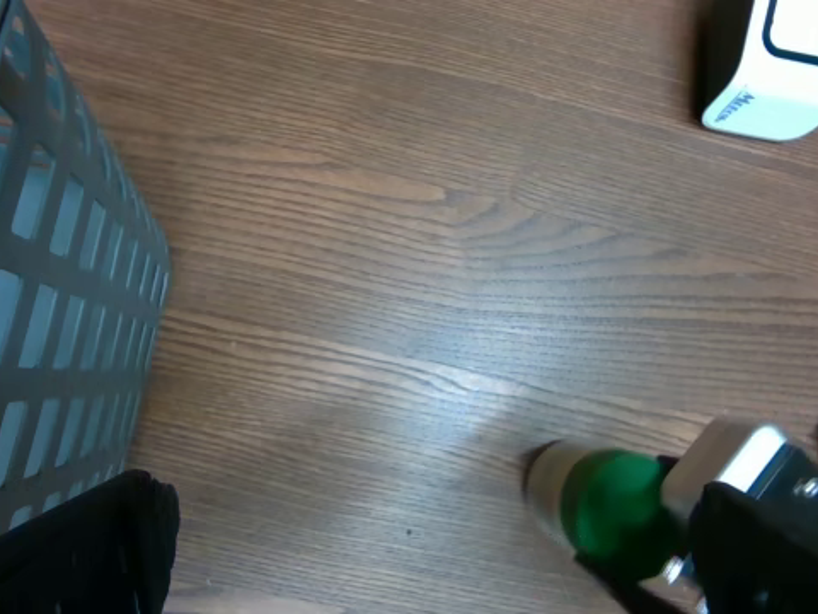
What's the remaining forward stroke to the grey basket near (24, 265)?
roughly 0.073 meters
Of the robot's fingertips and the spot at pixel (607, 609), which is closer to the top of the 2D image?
the robot's fingertips
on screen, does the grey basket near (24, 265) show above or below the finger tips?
above
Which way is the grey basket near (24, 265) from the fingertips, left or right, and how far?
left 0.112 meters
